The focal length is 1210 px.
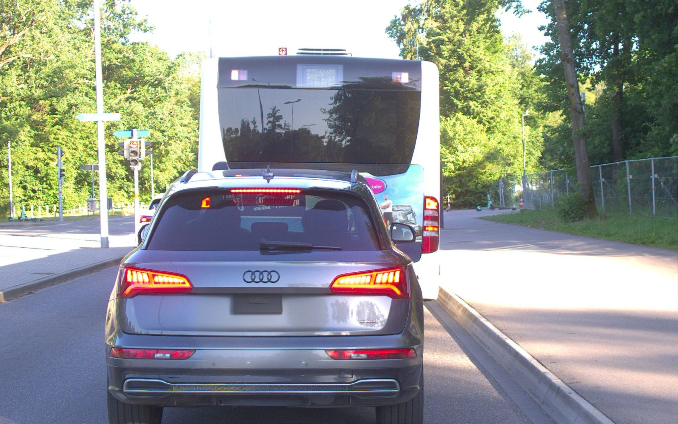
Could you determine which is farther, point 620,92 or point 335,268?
point 620,92

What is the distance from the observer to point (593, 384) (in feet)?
28.0

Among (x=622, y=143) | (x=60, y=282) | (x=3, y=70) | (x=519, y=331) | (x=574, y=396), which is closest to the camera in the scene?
(x=574, y=396)

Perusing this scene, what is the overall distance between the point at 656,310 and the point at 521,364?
363cm

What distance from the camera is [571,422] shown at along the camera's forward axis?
7718 mm

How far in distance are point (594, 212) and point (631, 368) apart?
3029 centimetres

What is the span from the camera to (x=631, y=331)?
1136 centimetres

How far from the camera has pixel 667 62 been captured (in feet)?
126

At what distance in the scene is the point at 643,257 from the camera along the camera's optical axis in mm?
21923

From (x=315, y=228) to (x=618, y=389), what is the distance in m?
2.69

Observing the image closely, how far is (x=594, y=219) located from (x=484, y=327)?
1050 inches

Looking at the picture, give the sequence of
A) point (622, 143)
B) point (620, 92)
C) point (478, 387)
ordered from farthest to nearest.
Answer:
point (622, 143) → point (620, 92) → point (478, 387)

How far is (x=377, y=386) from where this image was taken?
6.58 m

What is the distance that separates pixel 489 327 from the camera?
1231cm

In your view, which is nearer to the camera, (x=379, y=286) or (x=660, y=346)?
(x=379, y=286)

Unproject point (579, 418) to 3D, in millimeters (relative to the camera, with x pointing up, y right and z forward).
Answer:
(-1330, 1542, 7688)

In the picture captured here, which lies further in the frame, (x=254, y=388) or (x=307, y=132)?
(x=307, y=132)

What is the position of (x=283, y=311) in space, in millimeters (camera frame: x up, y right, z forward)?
(-571, -297, 6691)

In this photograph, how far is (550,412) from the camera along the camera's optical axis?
8425mm

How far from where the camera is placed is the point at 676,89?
37.6 metres

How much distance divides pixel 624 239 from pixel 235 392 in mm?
23656

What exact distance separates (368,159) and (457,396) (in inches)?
147

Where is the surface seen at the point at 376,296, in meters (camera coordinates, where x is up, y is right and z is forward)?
(-0.48, 0.22, 6.62)
